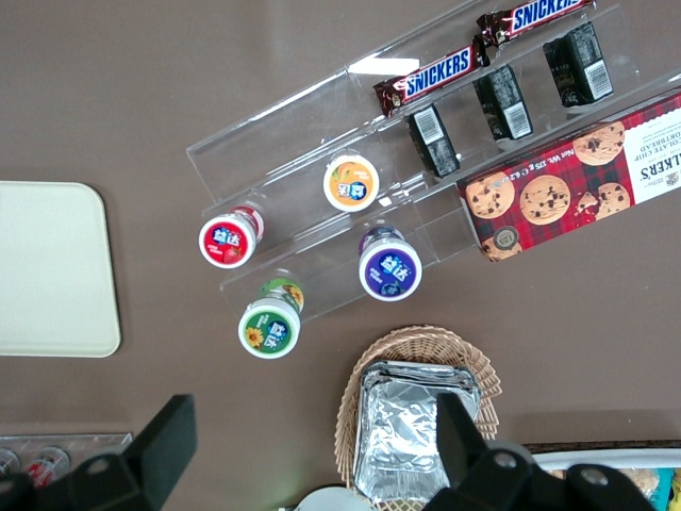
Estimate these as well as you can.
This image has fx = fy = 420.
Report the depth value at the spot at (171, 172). 0.569m
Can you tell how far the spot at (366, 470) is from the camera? 0.578m
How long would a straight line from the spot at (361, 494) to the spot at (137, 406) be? 0.364m
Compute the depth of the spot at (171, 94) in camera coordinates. 0.543m
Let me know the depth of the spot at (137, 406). 0.658m
